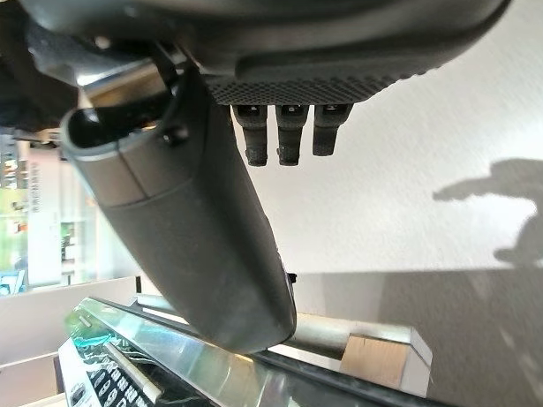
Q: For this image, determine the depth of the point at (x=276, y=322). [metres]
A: 0.095
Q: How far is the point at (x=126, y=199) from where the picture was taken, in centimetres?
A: 5.2
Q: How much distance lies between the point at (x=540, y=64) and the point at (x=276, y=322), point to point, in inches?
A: 9.9
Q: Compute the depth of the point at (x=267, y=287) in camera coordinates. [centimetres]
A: 8.3
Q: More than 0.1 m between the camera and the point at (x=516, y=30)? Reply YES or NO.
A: YES
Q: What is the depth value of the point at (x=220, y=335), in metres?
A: 0.092
